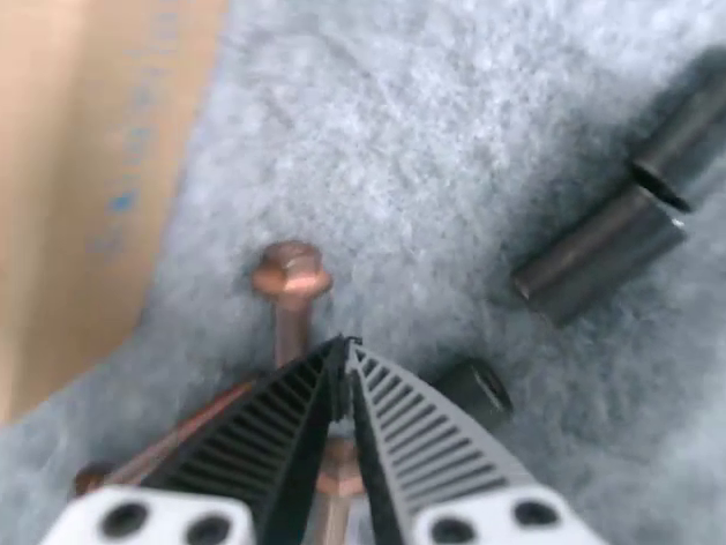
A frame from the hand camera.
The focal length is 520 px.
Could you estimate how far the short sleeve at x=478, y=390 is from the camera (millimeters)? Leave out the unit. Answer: 127
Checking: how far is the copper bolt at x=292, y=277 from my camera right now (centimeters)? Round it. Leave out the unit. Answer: 12
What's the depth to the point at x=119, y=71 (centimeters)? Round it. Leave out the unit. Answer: 9
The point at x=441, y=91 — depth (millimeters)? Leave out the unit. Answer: 118
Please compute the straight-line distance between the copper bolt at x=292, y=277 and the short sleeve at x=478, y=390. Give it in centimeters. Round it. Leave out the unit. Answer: 5
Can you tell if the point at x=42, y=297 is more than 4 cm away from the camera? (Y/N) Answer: Y.
